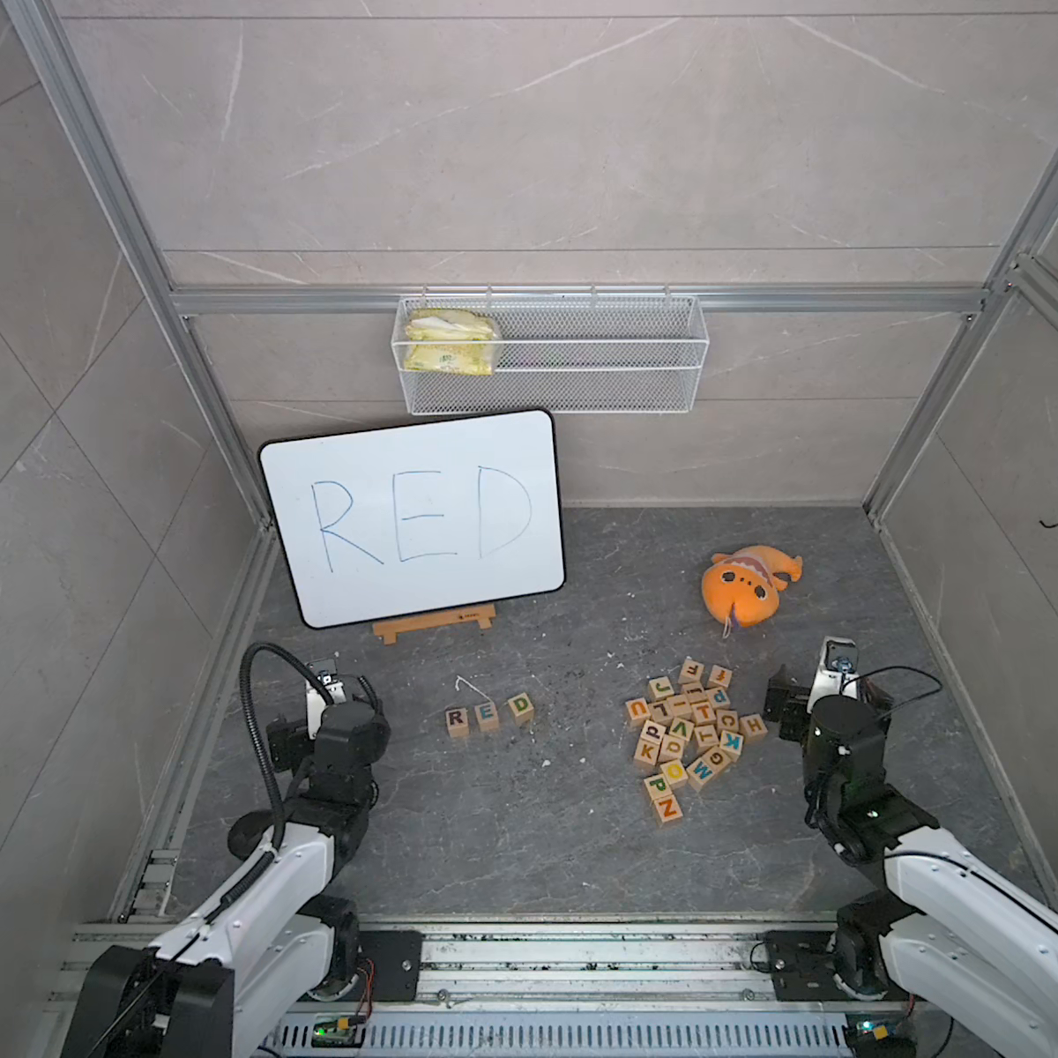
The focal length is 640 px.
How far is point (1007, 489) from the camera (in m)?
0.938
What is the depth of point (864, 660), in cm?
102.7
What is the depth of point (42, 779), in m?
0.732
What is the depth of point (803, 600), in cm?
109.8
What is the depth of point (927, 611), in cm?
114.3
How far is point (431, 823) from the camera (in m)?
0.864
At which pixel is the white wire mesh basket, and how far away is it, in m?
(651, 364), 0.901 m
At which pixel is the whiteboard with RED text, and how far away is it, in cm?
(375, 524), 94.6 cm
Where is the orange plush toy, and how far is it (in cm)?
(743, 588), 100.9 cm
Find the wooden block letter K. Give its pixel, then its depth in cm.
(646, 756), 89.0 cm
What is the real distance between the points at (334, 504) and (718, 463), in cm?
69.7
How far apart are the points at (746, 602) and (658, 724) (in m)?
0.241
